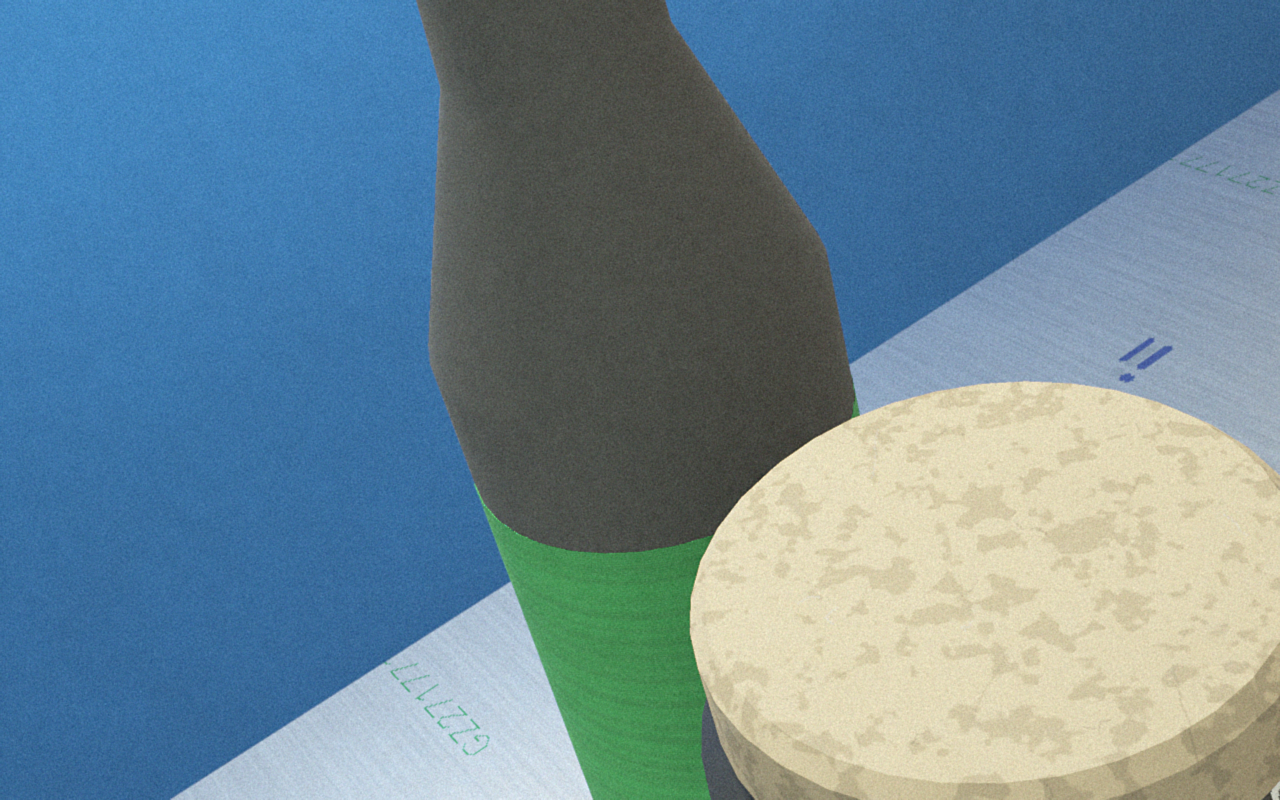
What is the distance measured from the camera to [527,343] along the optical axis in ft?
0.732

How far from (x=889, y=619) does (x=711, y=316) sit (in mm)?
66

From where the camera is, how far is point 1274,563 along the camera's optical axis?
0.160m

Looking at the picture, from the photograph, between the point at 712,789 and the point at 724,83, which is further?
the point at 724,83

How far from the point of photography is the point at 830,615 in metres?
0.169

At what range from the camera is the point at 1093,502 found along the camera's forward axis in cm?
17.3

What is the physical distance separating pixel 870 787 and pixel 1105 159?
600mm

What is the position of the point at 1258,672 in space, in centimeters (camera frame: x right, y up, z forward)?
(5.5, -2.4, 15.0)

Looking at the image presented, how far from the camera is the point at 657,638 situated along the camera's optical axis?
246 mm

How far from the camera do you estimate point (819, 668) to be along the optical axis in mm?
163

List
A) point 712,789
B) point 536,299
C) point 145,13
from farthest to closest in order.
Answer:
point 145,13, point 536,299, point 712,789

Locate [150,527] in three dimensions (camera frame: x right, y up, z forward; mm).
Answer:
(-150, -39, 518)

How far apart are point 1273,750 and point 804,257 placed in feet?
0.335

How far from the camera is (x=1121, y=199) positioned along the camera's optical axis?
0.495 meters

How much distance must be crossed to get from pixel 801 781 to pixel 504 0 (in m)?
0.102

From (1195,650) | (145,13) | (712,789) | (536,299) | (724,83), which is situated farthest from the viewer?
(724,83)

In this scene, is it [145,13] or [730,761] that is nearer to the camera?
[730,761]

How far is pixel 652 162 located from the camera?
8.50 inches

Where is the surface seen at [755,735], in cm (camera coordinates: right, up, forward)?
(1.1, -3.2, 16.0)

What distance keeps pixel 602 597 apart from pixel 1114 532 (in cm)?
9.3

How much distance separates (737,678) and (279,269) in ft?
1.218

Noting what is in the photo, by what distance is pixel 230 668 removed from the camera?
1.816 ft
